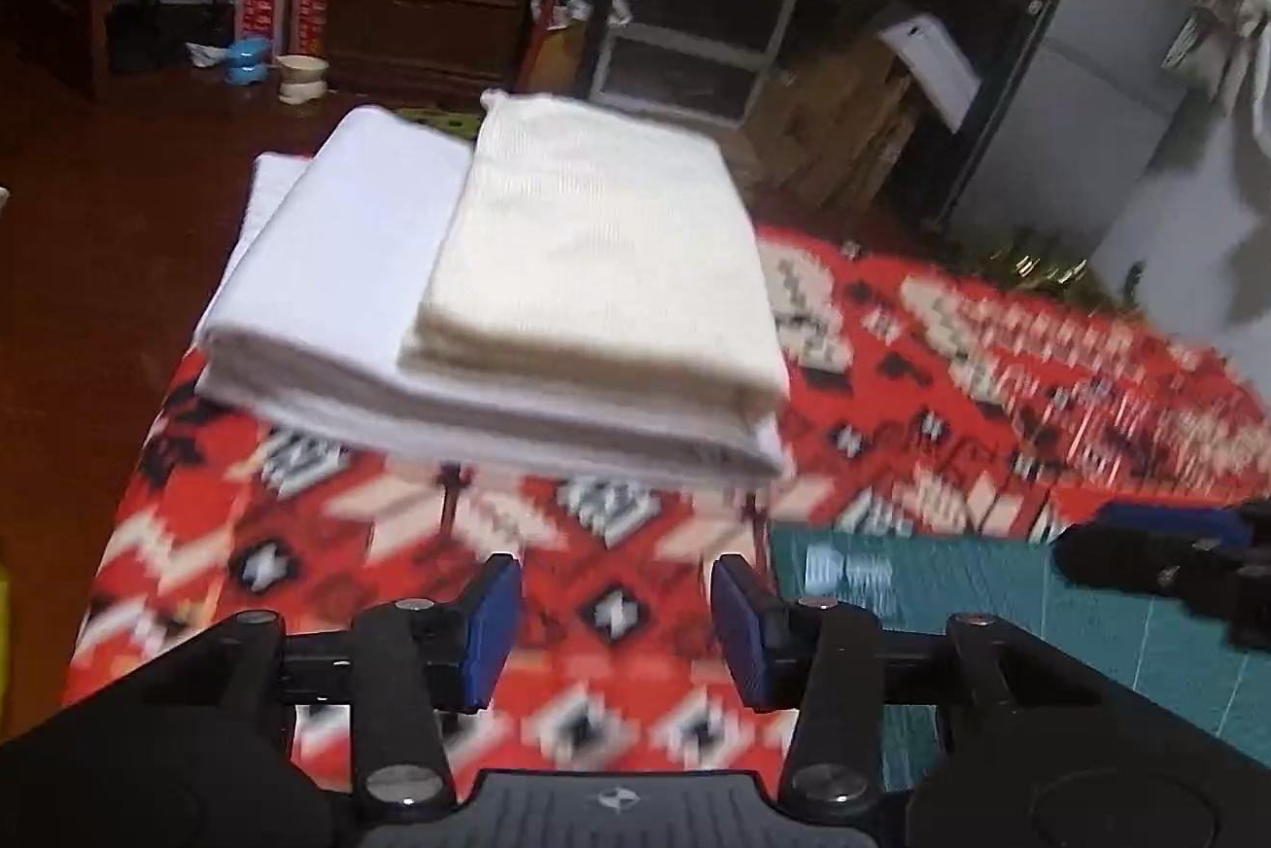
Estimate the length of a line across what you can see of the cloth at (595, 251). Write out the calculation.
Physical size ≈ 13.7 cm
Edges: (450, 225), (764, 282)
Apparent size = √((764 − 450)² + (282 − 225)²) = 319 px
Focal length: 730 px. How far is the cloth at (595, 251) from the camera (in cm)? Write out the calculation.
Depth = focal length × physical size ÷ apparent size = 730 × 13.7 ÷ 319 = 31.4 cm
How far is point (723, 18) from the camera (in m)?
1.649
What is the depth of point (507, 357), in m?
0.264
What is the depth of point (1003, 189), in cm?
155.5
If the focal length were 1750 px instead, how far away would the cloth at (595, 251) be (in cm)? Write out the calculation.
Depth = focal length × physical size ÷ apparent size = 1750 × 13.7 ÷ 319 = 75.2 cm
